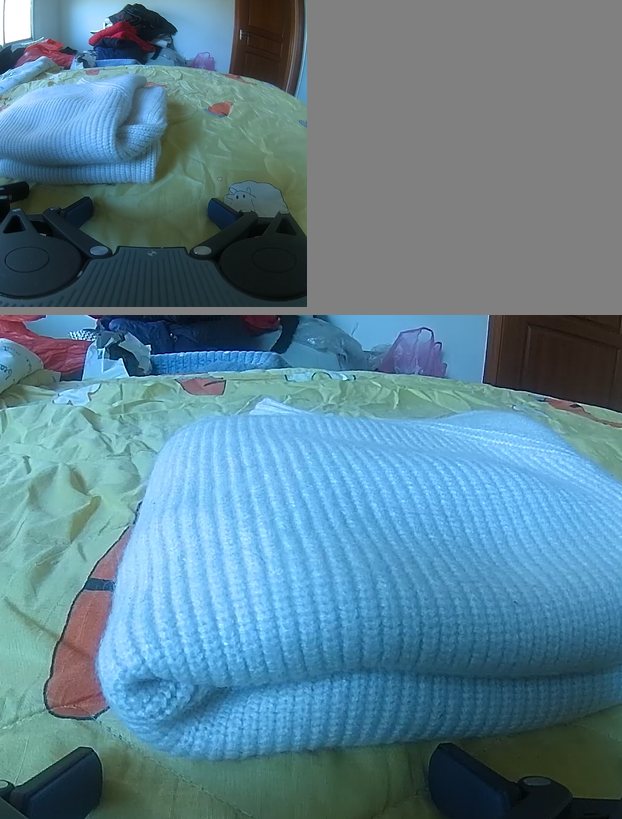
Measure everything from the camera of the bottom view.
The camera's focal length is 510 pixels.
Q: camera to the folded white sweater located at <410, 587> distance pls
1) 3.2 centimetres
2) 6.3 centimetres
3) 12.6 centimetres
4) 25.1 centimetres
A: 3)
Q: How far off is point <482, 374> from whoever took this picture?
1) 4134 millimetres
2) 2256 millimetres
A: 2)
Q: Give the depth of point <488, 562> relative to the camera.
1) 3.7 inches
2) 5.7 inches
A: 2)
